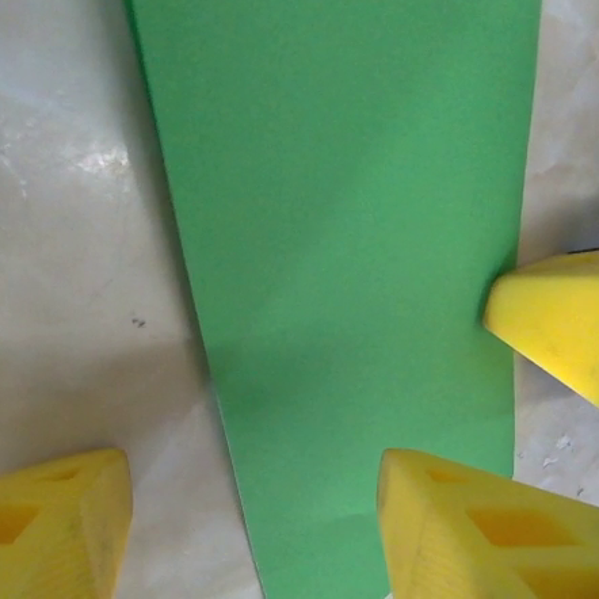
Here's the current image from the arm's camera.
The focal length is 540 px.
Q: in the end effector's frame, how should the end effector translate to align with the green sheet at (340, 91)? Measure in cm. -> 1.6 centimeters to the right / 6.0 centimeters up
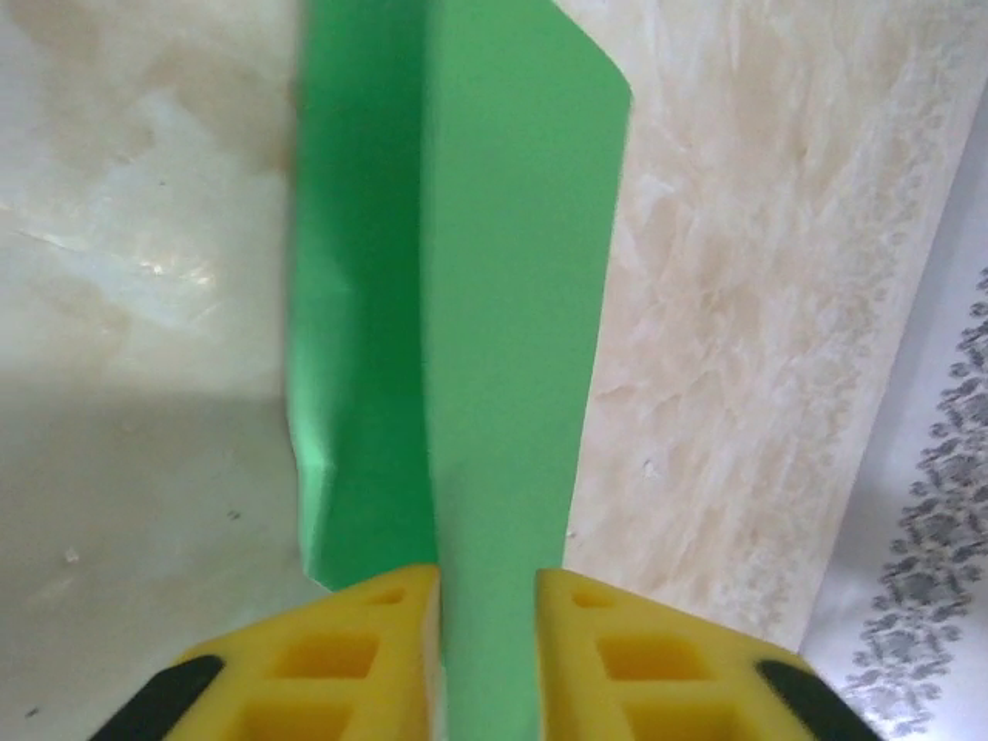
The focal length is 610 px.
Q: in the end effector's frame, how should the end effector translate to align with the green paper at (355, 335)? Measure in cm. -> 2.4 centimeters to the left / 3.0 centimeters up
